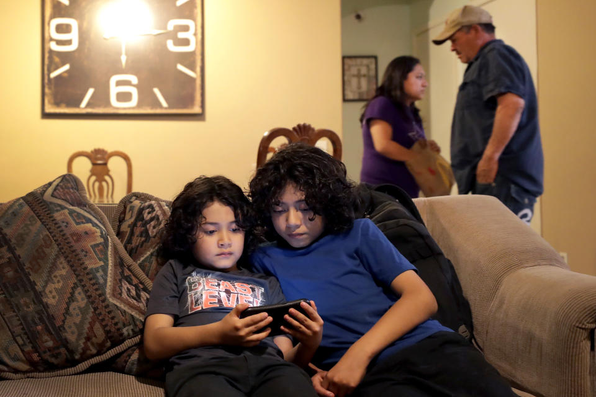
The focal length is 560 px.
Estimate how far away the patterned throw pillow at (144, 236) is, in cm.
155.3
